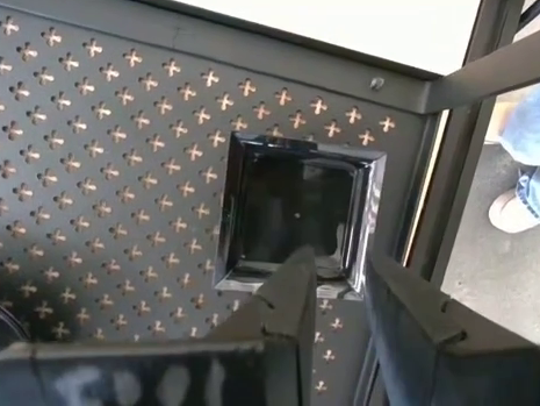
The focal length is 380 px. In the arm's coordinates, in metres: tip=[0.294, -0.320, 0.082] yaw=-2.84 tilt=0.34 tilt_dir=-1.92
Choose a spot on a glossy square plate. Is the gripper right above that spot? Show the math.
Glossy square plate: at (297, 225)
Spot straight below the gripper: (305, 231)
Gap right in the picture ≈ -0.003 m
Gap up in the picture ≈ 0.003 m
Picture right, in the arm's axes = (cos(yaw), sin(yaw)) = (cos(-2.84), sin(-2.84)) = (-0.955, -0.297)
Picture up, in the arm's axes = (-sin(yaw), cos(yaw)) = (0.297, -0.955)
Move = gap right × picture right + gap up × picture up = -0.003 × (-0.955, -0.297) + 0.003 × (0.297, -0.955) = (0.004, -0.002) m
New position = tip + move = (0.294, -0.320) + (0.004, -0.002) = (0.298, -0.322) m
Distance to move = √(0.004² + (-0.002)²) = 0.004 m
Lined up (within 0.02 m)? 0.004 < 0.02, so yes
